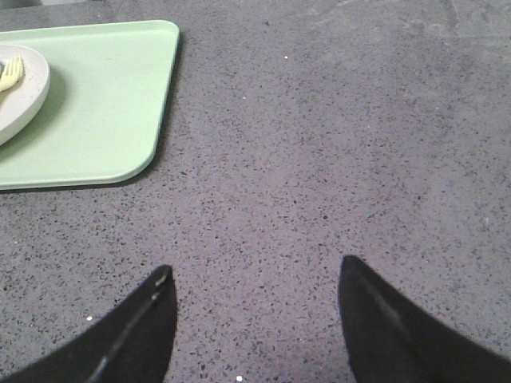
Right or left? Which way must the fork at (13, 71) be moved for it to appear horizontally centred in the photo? right
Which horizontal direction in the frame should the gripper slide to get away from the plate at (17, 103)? right
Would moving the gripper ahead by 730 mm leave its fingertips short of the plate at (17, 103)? no
